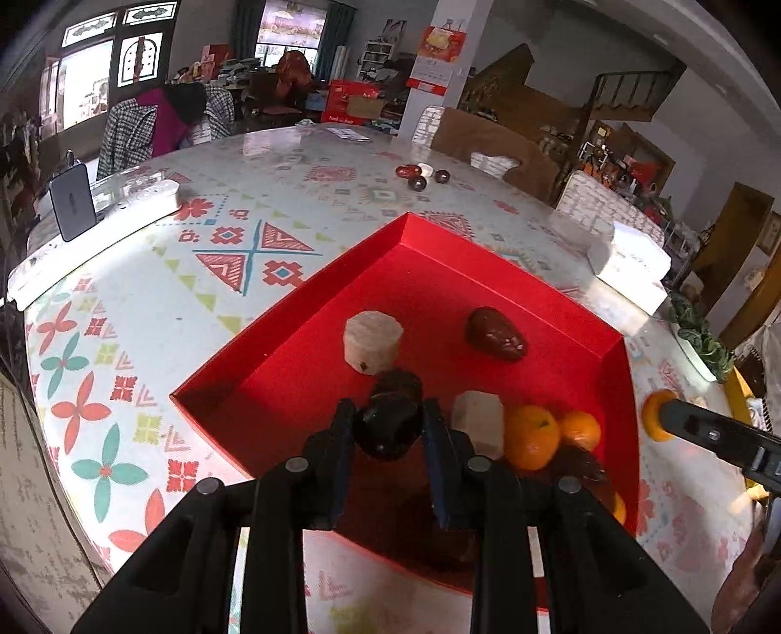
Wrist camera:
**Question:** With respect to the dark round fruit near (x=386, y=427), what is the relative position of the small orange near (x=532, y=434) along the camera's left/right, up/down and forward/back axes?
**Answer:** Right by 72 mm / down by 16 mm / forward by 23 mm.

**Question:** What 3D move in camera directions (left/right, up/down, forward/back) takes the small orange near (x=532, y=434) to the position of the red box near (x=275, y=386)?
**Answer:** Left by 130 mm / up by 23 mm / forward by 15 mm.

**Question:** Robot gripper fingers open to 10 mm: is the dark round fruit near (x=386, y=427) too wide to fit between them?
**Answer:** Yes.

